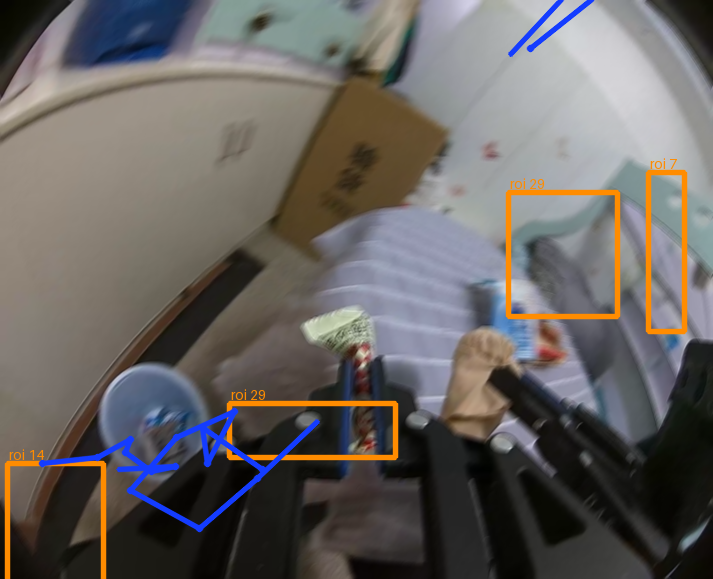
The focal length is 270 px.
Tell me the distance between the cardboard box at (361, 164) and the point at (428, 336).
Looks like 94.4 cm.
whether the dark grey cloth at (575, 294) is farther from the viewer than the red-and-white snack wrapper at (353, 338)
Yes.
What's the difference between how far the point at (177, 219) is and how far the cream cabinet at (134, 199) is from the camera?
Just about 18.3 cm.
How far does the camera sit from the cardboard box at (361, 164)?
I'd say 99.5 cm.
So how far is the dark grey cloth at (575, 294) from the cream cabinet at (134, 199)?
It comes to 183.1 cm.
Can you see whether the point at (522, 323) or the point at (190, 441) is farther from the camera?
The more distant is the point at (190, 441).
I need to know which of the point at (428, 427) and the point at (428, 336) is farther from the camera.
The point at (428, 336) is the farther one.
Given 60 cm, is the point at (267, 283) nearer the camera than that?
No.
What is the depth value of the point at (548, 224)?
That's 150.5 cm.
